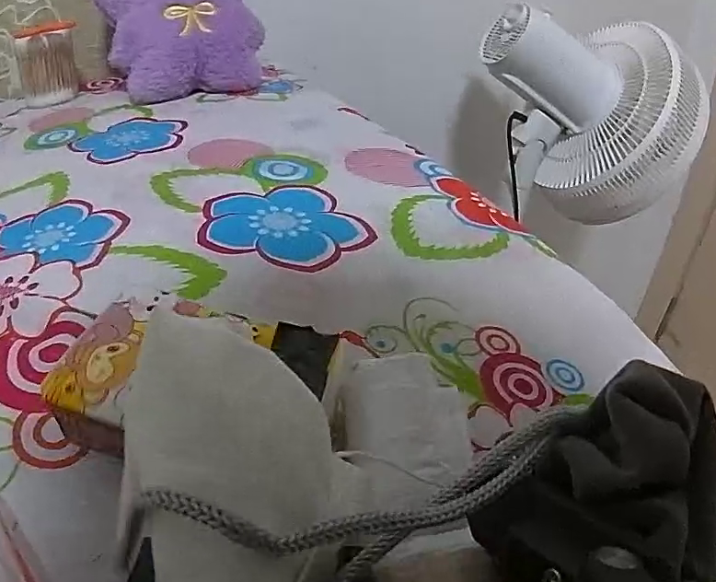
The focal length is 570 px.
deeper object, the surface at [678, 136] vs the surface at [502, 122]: The surface at [502, 122]
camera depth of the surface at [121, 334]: 155 mm
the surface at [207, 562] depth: 81 mm
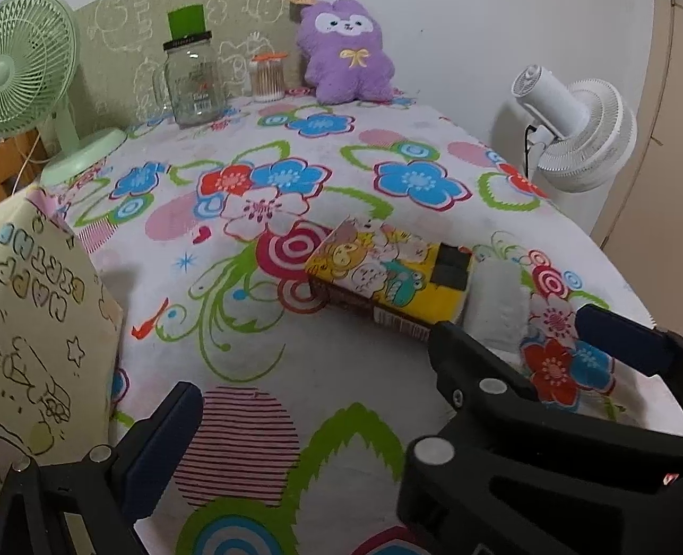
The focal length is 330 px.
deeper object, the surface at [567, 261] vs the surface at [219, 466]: The surface at [567, 261]
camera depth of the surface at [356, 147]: 312 mm
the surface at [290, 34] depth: 460 mm
